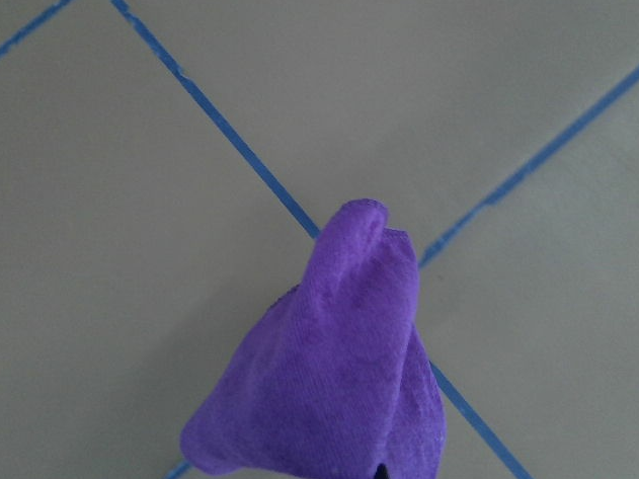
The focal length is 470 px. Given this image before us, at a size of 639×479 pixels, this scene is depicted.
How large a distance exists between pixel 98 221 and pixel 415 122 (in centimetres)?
29.6

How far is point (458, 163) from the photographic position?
16.24 inches

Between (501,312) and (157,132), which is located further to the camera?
(157,132)

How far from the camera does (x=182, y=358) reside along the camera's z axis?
0.402m

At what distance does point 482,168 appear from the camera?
16.20 inches

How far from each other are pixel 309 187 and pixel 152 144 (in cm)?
14.8

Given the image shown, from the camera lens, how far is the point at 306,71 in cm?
42.6

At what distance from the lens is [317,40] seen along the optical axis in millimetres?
429

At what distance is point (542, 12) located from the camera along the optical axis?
1.397 feet

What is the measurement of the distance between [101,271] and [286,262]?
0.162 metres

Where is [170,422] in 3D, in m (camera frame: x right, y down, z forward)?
(-0.126, 0.155, 0.397)

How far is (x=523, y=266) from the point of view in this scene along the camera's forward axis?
0.401 metres

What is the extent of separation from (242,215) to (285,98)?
11.3 cm

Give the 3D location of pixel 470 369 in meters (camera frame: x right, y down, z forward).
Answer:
(0.127, 0.109, 0.394)

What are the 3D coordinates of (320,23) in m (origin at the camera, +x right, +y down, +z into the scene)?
(0.001, -0.199, 0.431)

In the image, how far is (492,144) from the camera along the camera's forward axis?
0.414 metres

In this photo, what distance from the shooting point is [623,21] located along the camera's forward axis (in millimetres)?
423

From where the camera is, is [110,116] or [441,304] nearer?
[441,304]

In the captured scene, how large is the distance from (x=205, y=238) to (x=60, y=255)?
0.129m

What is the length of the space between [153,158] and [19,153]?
12.4 centimetres
